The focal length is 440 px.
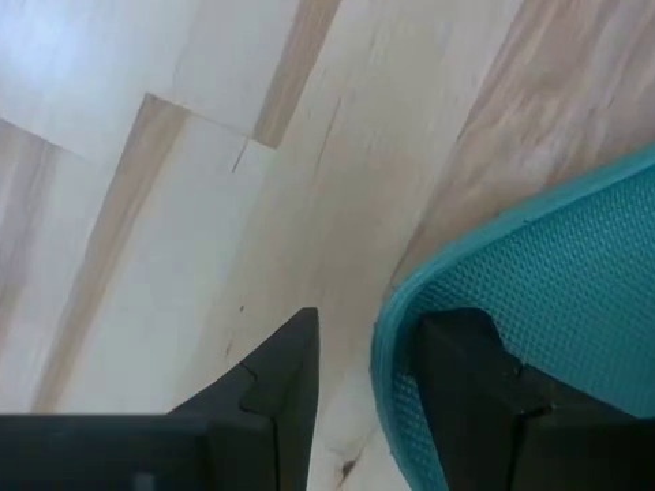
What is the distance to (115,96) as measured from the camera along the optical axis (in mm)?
101

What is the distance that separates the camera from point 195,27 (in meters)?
0.096

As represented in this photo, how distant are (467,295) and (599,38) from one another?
2.30 inches

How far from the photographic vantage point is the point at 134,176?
10.2 centimetres

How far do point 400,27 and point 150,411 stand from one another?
0.106 meters

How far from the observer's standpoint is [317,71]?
9.4 cm

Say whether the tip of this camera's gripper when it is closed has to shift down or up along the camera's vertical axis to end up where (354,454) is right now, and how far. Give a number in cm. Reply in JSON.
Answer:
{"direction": "down", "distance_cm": 3.0}

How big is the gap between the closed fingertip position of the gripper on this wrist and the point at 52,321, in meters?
0.079

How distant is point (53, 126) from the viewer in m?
0.104

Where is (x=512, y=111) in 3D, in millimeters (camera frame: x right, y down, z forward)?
(38, -27, 90)

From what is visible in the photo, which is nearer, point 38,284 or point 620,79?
point 620,79

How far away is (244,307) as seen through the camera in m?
0.103

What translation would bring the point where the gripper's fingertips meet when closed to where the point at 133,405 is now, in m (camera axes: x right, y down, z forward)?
(-0.058, 0.021, 0.001)

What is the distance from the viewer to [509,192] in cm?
9.2

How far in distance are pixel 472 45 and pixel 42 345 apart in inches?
4.85

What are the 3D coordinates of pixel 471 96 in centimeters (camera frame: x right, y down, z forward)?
(2.9, -3.1, 9.1)

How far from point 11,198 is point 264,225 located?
0.064 metres

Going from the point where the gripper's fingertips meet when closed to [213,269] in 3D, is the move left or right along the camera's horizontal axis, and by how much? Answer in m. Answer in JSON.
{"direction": "left", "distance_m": 0.036}

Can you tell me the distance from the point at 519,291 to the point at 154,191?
0.286 ft

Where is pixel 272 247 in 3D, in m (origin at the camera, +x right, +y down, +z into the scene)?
(-0.012, 0.000, 0.100)

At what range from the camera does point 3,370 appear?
0.373ft

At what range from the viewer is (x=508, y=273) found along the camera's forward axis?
101mm

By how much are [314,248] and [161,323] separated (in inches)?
1.65

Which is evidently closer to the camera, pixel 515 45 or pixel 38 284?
pixel 515 45
